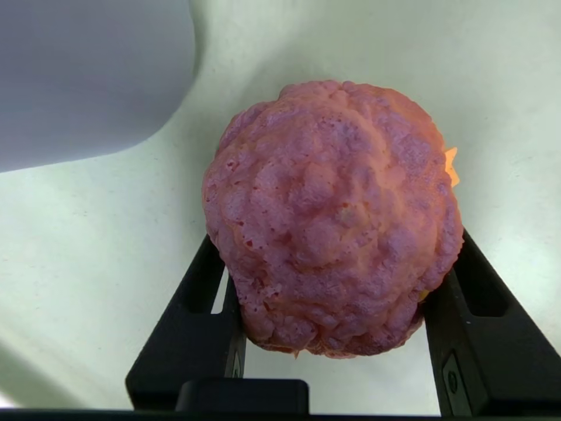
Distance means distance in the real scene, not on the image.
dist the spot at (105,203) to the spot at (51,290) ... 4.3 centimetres
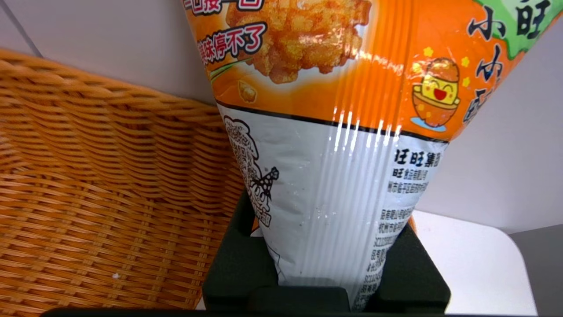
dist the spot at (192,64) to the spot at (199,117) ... 2.9 centimetres
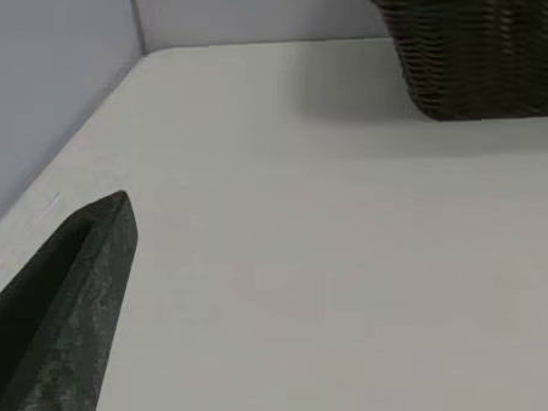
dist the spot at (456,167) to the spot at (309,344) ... 16.6 centimetres
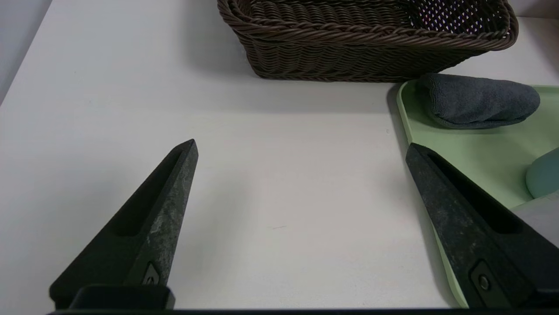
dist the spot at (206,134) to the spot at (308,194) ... 12.3 centimetres
